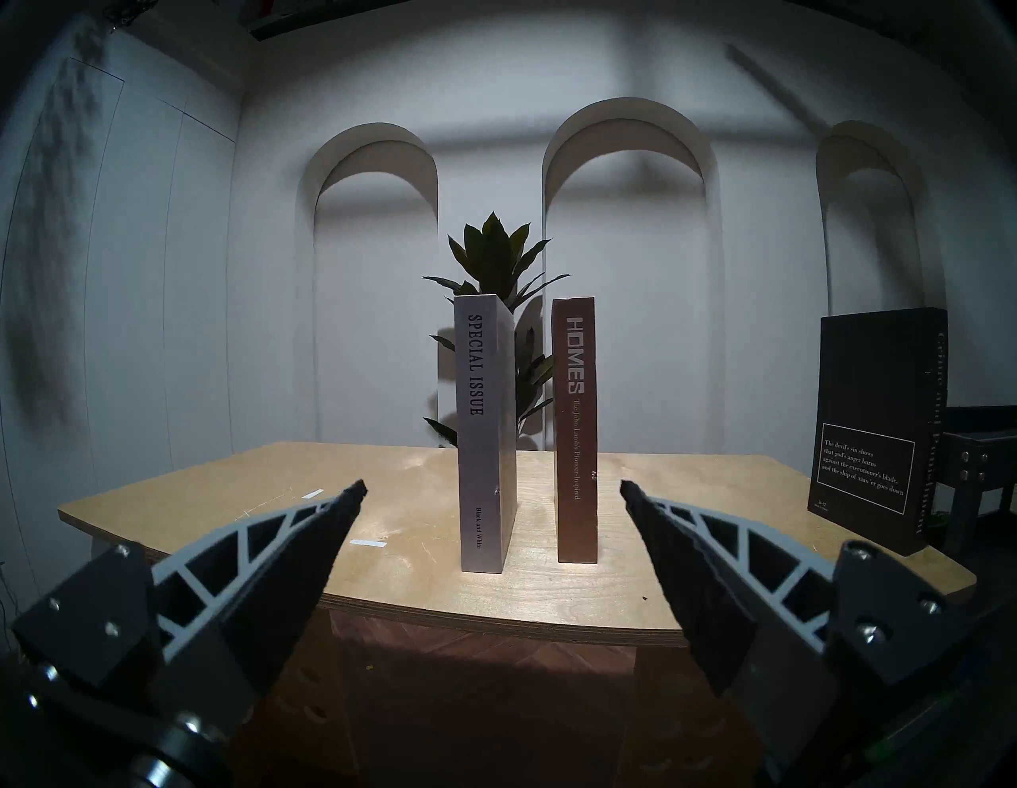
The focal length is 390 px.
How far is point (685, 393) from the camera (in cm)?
182.0
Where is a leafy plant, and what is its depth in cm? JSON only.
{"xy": [492, 255], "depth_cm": 144.0}
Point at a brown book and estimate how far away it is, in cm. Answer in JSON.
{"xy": [573, 337], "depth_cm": 37.4}
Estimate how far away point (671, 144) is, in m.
1.759
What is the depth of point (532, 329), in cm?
169.7
